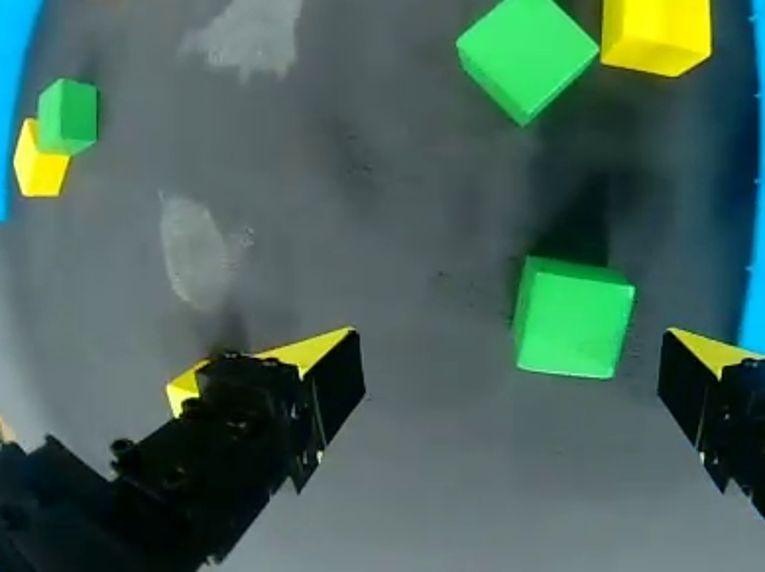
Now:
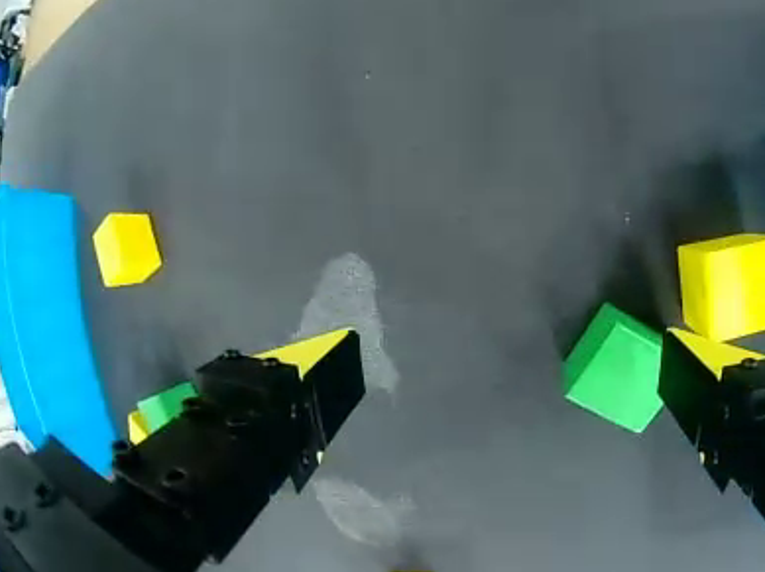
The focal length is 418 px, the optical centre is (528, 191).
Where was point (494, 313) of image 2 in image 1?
[408, 12]
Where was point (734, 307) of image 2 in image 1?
[650, 18]
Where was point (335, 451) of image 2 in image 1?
[195, 163]
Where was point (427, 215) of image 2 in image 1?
out of view
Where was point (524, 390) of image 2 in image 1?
[410, 98]
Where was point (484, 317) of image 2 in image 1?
[397, 14]
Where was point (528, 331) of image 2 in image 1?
[434, 34]
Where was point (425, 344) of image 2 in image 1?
[330, 35]
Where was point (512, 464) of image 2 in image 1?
[369, 198]
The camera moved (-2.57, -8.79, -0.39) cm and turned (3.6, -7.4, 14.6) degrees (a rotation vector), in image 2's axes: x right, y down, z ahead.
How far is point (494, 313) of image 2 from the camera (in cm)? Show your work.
In image 1: (408, 12)
Lens distortion: too large to triangulate
Estimated depth ≈ 14.5 cm
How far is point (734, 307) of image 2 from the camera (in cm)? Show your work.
In image 1: (650, 18)
Lens distortion: too large to triangulate
Estimated depth ≈ 11.1 cm
